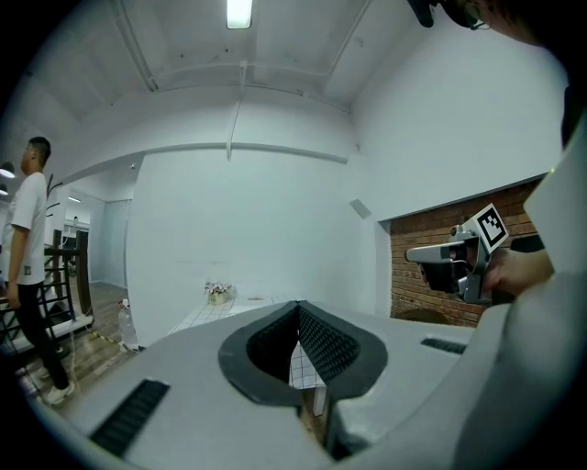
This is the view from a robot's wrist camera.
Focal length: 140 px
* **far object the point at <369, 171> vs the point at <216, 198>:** point at <369, 171>
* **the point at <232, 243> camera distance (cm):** 111
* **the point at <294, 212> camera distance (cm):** 126
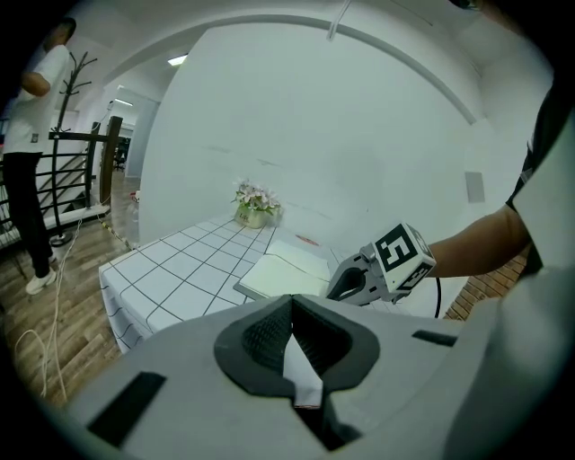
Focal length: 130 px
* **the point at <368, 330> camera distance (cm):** 5
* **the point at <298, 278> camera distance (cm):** 35
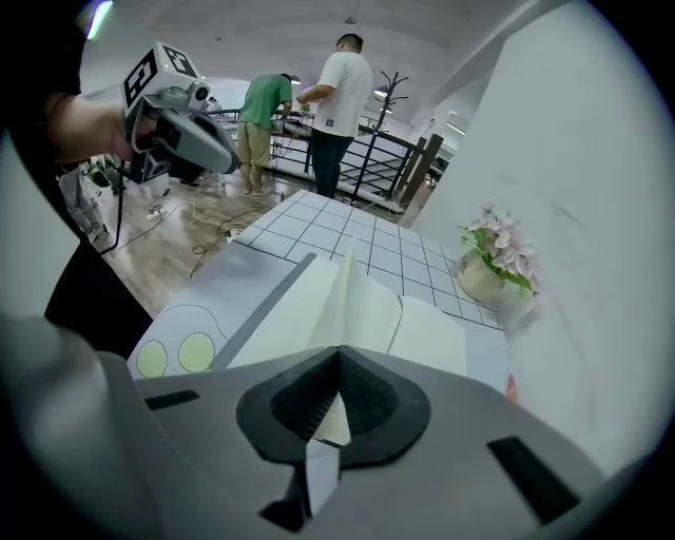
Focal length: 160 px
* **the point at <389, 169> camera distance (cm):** 223
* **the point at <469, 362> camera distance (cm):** 20
